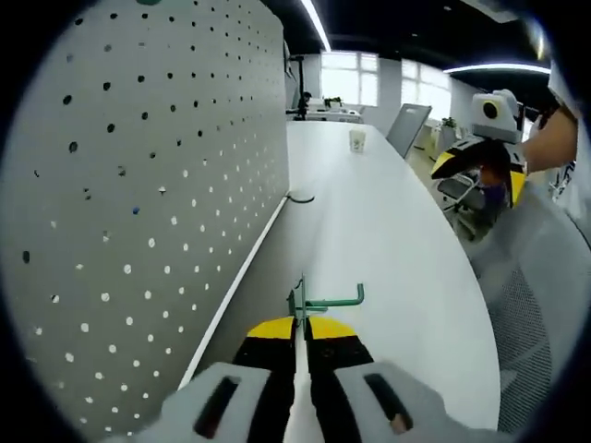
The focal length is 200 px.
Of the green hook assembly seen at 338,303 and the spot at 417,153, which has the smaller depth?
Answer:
The green hook assembly seen at 338,303.
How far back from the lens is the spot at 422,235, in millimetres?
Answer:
297 millimetres.
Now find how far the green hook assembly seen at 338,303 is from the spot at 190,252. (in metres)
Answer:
0.163 metres.
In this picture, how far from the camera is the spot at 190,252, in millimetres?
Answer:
145 millimetres.
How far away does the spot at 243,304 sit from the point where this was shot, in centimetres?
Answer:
20.9 centimetres.
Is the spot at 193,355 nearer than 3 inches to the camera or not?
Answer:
No.
